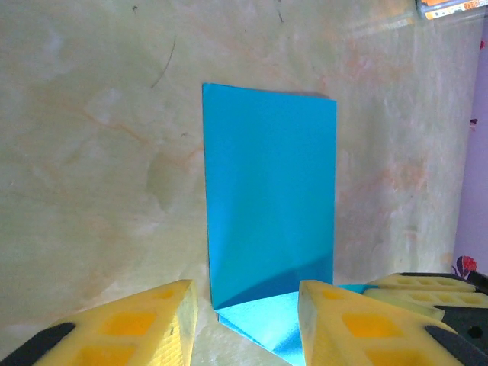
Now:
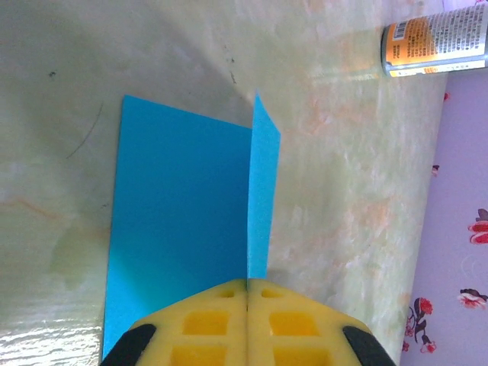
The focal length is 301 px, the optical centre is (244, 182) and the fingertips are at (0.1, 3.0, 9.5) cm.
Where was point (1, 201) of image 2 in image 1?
[107, 124]
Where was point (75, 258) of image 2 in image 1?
[164, 182]
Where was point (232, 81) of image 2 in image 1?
[280, 20]
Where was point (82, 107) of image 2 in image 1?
[160, 41]
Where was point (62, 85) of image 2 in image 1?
[144, 20]
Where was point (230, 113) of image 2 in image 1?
[281, 53]
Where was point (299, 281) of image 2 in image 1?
[349, 226]
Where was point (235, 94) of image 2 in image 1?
[284, 34]
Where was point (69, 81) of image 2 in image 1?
[148, 16]
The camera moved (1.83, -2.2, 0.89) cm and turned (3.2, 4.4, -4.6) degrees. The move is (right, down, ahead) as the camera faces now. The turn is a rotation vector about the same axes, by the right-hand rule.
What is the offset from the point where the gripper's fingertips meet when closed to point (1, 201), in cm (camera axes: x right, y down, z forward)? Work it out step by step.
Match in image 1: (107, 124)
Lens distortion: small
Corrected for the turn = (107, 124) rotated by (-3.2, -4.4, 4.6) degrees = (84, 127)
Disparity in x = 84 − 1 = 83 px
Pixels from centre = 84 − 244 = -160 px
Depth = (focal length × move right − pixels from centre × move ahead) ÷ disparity = (301 × 1.83 − (-160) × 0.89) ÷ 83 = (550.83 − (-142.4)) ÷ 83 = 693.23 ÷ 83 = 8.4 cm
Right of the camera = (x − centre x) × depth ÷ focal length = (1 − 244) × 8.4 ÷ 301 = -6.8 cm
Down from the camera = (y − centre y) × depth ÷ focal length = (201 − 182) × 8.4 ÷ 301 = 0.5 cm
From the fingertips = (right, down, depth) − fingertips = (-6.8, 0.5, 8.4) − (0.1, 3.0, 9.5) = (-6.9, -2.5, -1.1) cm
Between the fingers? no
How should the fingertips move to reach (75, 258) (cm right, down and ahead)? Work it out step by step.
Match in image 1: (164, 182)
Lens distortion: small
Corrected for the turn = (164, 182) rotated by (-3.2, -4.4, 4.6) degrees = (138, 191)
Disparity in y = 191 − 258 = -67 px
Pixels from centre = 191 − 182 = 9 px
Depth = (focal length × move down − pixels from centre × move ahead) ÷ disparity = (301 × (-2.2) − 9 × 0.89) ÷ (-67) = (-662.2 − 8.01) ÷ (-67) = -670.21 ÷ (-67) = 10.0 cm
Right of the camera = (x − centre x) × depth ÷ focal length = (75 − 244) × 10.0 ÷ 301 = -5.6 cm
Down from the camera = (y − centre y) × depth ÷ focal length = (258 − 182) × 10.0 ÷ 301 = 2.5 cm
From the fingertips = (right, down, depth) − fingertips = (-5.6, 2.5, 10.0) − (0.1, 3.0, 9.5) = (-5.7, -0.5, 0.5) cm
Between the fingers? no
